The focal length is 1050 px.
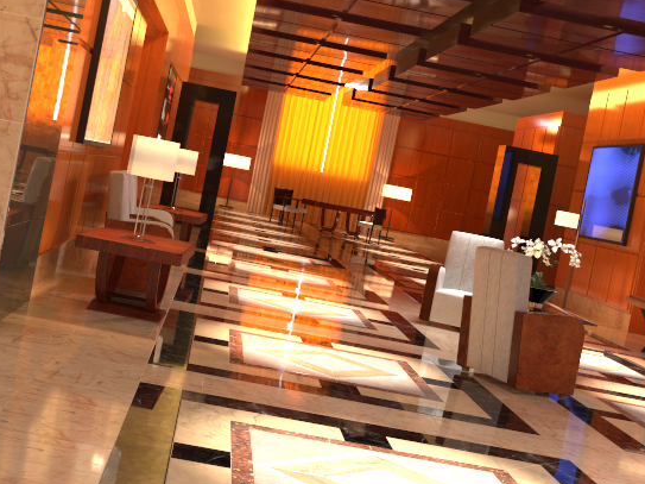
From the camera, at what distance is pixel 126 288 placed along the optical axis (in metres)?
8.44

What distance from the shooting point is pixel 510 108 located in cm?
2899

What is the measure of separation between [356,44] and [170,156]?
27.8 ft

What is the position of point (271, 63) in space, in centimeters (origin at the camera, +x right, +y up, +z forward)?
(-99, 346, 2028)

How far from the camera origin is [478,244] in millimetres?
10907

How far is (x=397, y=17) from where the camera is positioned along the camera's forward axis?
12391 millimetres

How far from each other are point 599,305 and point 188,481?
12.6 metres

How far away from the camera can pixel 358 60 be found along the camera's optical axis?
676 inches

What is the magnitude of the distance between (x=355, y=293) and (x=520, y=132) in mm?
12503

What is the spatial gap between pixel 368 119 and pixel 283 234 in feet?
31.4

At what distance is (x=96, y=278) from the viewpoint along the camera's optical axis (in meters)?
7.24

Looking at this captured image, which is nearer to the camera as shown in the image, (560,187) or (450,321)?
(450,321)

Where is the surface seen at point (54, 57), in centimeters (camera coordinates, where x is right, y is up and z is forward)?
(-165, 113, 635)

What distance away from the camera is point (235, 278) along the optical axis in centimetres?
1134

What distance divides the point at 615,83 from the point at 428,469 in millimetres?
12863

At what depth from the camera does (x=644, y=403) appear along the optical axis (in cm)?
824

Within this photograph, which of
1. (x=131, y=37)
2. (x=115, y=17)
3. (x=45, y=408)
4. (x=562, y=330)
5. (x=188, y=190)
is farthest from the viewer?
(x=188, y=190)

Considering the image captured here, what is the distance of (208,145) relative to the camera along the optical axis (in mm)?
30040

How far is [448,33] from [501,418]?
28.8 ft

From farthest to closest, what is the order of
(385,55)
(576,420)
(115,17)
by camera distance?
(385,55) → (115,17) → (576,420)

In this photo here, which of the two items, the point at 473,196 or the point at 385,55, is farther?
the point at 473,196

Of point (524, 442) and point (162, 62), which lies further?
point (162, 62)

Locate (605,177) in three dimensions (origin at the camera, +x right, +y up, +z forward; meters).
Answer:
(4.26, 0.97, 16.07)
